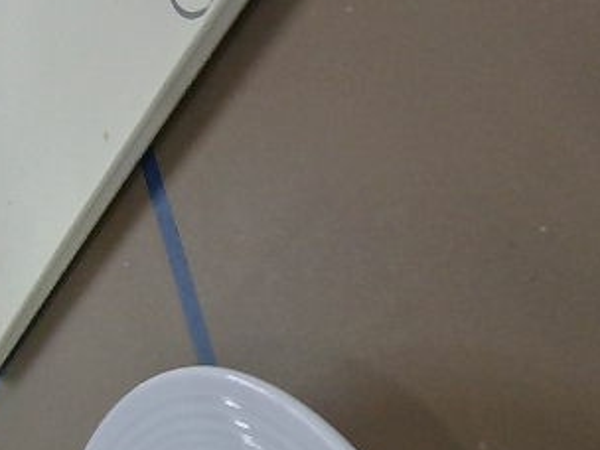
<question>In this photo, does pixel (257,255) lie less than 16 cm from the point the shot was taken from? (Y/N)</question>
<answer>N</answer>
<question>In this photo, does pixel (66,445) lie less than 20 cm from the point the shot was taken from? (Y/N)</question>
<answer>N</answer>
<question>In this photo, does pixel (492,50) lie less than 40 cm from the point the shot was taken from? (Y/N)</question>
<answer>Y</answer>
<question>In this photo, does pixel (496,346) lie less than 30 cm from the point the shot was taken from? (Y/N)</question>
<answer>Y</answer>
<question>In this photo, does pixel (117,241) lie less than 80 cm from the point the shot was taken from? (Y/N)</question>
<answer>Y</answer>
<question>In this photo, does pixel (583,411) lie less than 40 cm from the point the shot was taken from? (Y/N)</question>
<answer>Y</answer>
